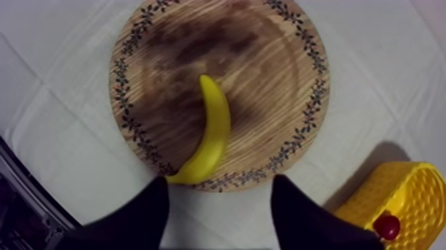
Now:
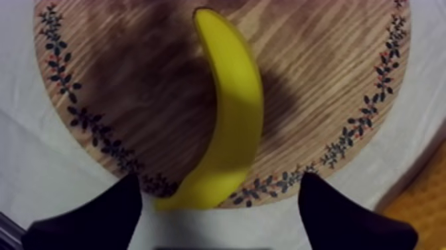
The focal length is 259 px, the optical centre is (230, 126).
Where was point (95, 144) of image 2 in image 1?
[134, 140]
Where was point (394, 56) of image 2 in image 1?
[316, 104]
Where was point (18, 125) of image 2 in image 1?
[83, 123]
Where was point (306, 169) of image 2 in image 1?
[257, 171]
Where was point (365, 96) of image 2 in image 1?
[295, 128]
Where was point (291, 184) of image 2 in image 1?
[247, 179]
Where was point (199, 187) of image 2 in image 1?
[191, 167]
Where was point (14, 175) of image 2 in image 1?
[68, 156]
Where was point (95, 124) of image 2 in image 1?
[137, 128]
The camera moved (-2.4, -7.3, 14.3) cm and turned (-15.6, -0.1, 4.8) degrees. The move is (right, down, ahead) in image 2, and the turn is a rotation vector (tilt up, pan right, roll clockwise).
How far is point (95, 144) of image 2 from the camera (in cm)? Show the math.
Match in image 1: (134, 140)
Lens distortion: too large to triangulate
Estimated depth: about 17.8 cm
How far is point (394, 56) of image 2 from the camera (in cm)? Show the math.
Match in image 1: (316, 104)
Lens distortion: too large to triangulate
Estimated depth: about 18.0 cm
